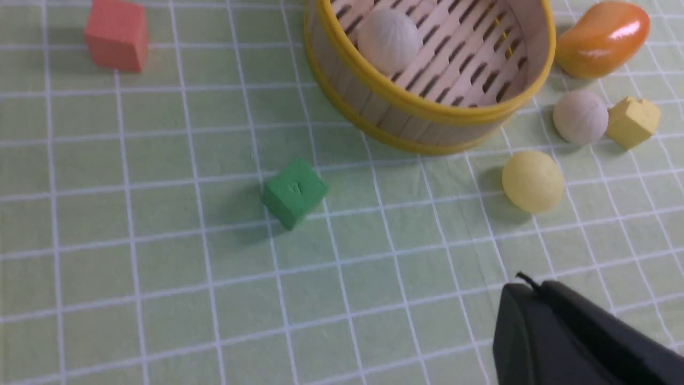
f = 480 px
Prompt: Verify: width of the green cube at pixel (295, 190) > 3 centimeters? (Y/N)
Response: Y

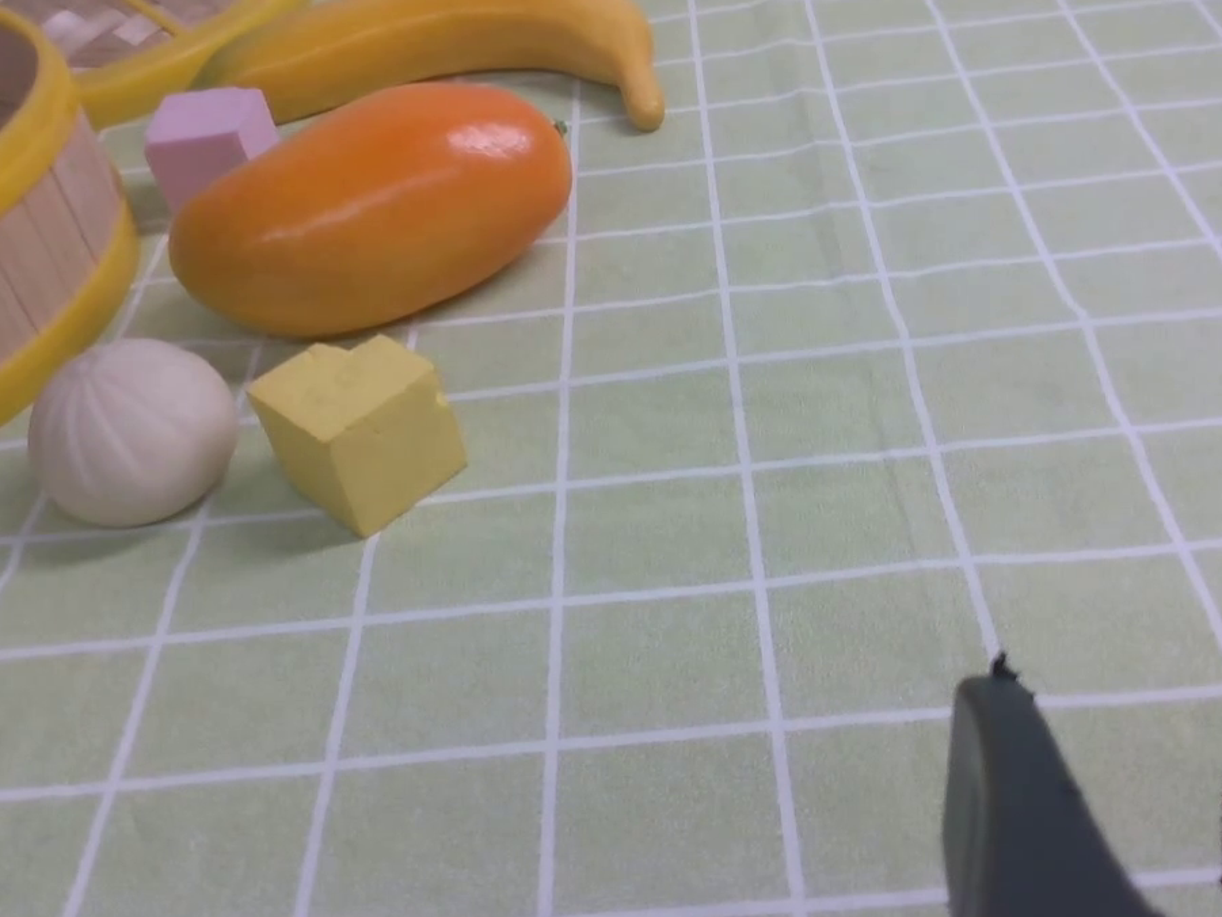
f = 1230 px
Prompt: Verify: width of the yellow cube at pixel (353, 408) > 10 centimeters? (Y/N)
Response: N

